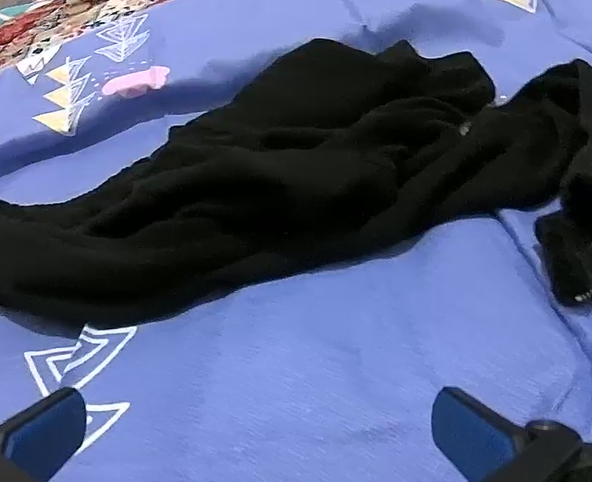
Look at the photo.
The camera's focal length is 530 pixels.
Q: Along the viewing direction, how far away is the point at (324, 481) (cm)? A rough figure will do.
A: It's about 18 cm away.
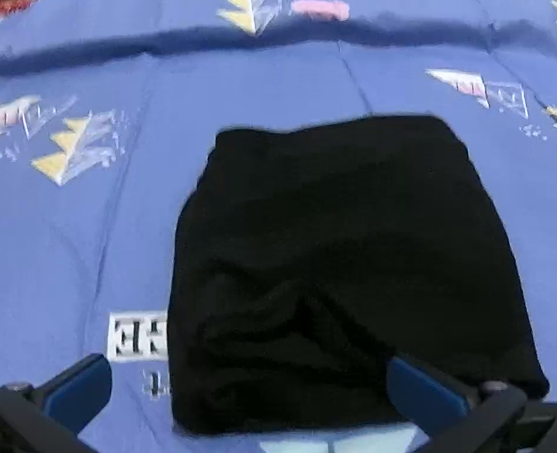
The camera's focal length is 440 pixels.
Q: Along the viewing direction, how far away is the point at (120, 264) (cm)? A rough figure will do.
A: It's about 31 cm away.
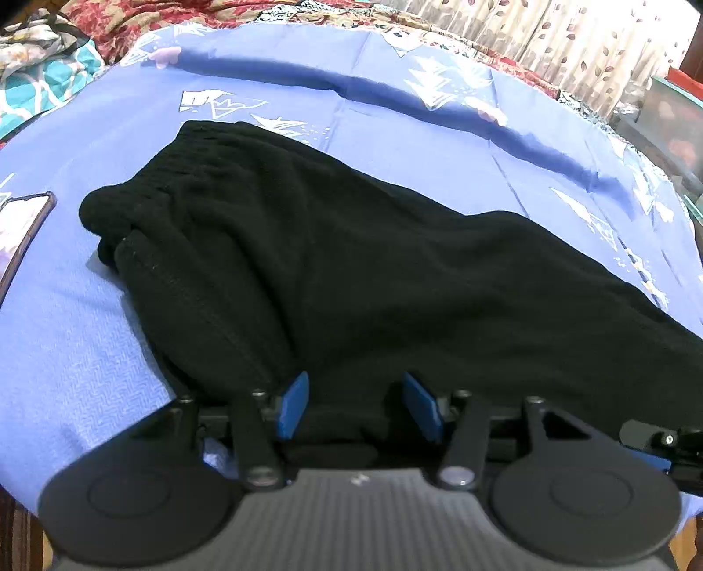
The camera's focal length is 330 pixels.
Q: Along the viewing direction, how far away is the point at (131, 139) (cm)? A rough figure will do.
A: It's about 25 cm away.
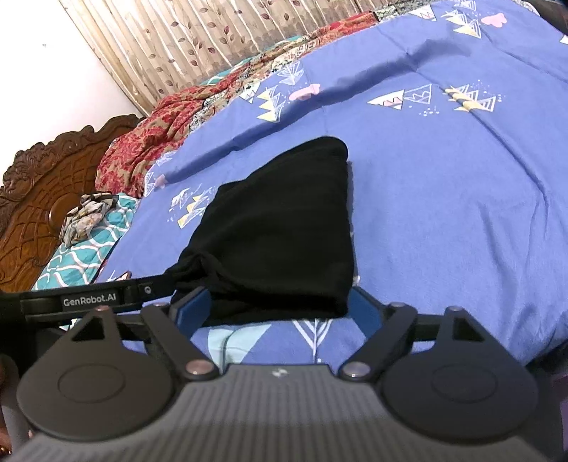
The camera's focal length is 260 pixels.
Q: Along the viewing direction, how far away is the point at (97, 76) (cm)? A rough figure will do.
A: It's about 121 cm away.
